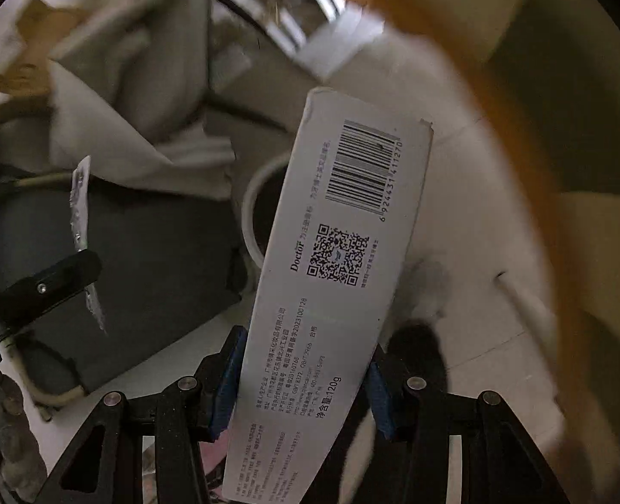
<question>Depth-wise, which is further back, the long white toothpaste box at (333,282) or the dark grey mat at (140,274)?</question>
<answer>Probably the dark grey mat.</answer>
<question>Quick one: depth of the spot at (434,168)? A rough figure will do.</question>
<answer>Depth: 56 centimeters.</answer>
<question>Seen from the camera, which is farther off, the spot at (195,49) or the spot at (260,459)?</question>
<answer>Probably the spot at (195,49).</answer>
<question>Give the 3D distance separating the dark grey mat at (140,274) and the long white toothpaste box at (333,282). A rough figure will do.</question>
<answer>Around 52 centimeters, point to point.</answer>
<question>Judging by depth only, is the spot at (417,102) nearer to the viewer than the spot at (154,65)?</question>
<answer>no</answer>
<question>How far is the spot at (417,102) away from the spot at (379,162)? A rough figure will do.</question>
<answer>It comes to 62 centimeters.</answer>
